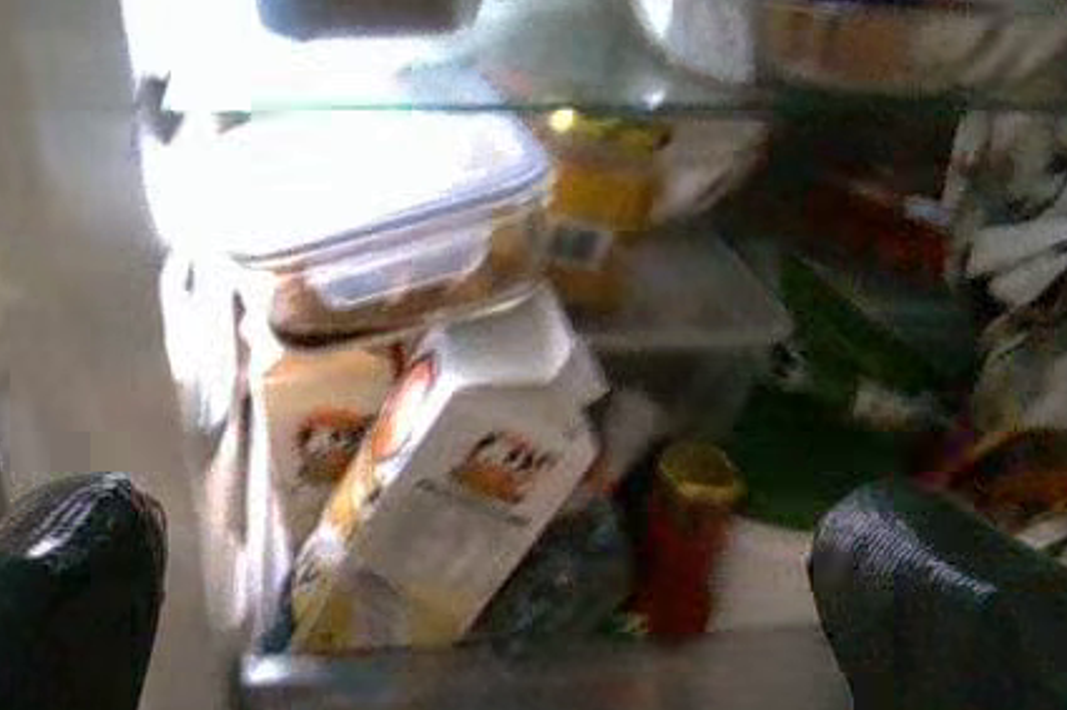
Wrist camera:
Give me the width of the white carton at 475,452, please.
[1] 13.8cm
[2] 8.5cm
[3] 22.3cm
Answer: 2
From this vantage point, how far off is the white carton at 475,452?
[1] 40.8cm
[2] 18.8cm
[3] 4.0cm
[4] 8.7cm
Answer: 1
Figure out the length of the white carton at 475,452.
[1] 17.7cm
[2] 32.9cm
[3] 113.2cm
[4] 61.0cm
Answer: 1
